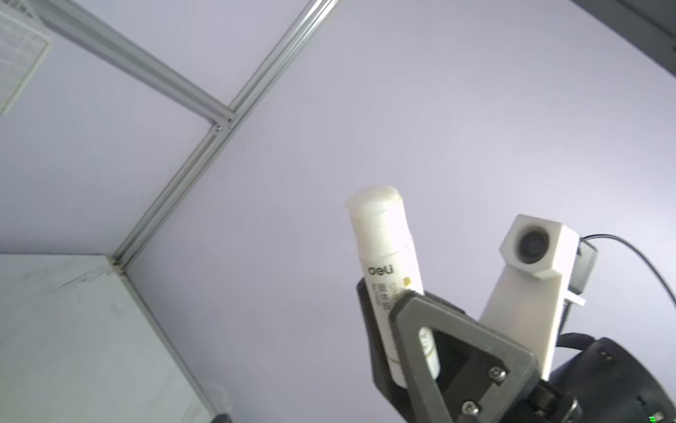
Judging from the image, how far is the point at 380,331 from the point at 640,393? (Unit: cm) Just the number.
18.6
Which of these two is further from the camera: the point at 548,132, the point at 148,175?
point at 148,175
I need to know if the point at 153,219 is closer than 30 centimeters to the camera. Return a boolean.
False
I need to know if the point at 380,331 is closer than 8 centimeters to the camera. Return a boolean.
False
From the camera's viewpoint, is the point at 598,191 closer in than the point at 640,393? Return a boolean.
False
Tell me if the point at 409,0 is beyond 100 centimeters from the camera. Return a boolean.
False
